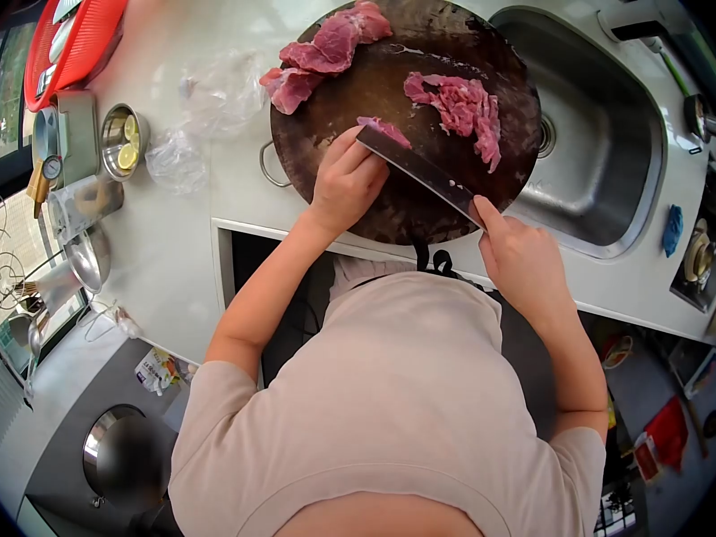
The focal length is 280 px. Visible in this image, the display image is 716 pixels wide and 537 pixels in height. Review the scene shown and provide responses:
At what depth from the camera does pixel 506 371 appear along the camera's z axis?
0.22m

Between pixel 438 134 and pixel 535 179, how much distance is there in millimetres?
378

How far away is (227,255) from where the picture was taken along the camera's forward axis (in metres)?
0.48

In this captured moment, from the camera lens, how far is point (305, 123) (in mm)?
299

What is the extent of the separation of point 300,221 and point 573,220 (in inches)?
22.54

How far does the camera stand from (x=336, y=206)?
0.936ft

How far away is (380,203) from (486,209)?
138mm

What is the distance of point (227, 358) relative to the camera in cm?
28.9

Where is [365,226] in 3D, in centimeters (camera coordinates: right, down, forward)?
(1.0, -5.5, 35.7)

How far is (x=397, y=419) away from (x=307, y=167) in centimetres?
29.4

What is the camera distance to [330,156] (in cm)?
26.8

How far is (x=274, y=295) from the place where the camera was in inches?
12.78

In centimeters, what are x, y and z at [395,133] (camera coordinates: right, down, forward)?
(4.2, -14.8, 27.6)

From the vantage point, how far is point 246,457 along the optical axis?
14.8 cm

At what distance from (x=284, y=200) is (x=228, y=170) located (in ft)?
0.36

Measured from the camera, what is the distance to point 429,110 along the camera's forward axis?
27.0 cm

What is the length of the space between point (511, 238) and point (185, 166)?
446mm

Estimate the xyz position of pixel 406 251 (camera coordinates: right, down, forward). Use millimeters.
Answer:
(72, -25, 402)
